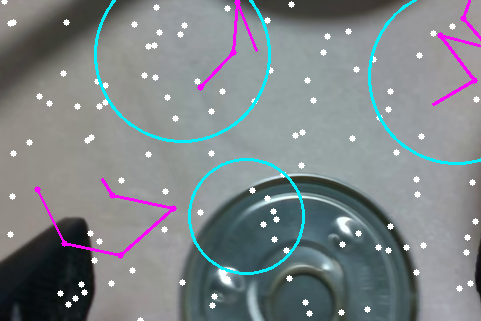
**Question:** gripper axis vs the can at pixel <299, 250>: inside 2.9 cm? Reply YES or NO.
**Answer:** YES

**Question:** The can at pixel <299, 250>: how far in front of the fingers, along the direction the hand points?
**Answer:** The can at pixel <299, 250> is 1.8 cm ahead.

